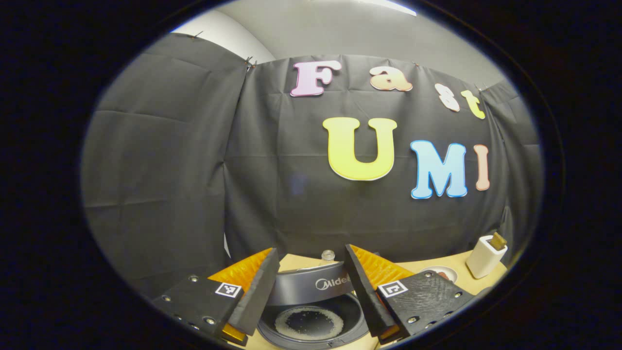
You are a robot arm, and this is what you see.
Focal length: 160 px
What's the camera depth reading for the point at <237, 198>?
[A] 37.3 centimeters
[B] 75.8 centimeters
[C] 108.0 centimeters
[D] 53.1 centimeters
B
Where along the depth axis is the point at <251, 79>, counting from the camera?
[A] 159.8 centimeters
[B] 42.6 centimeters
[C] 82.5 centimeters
C
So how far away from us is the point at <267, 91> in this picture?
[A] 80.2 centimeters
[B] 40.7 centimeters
A
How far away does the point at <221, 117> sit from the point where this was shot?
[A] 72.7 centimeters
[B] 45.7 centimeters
A
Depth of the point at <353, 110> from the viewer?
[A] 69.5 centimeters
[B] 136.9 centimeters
A
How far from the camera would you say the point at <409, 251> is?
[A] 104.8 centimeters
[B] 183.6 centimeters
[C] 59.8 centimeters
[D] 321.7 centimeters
C
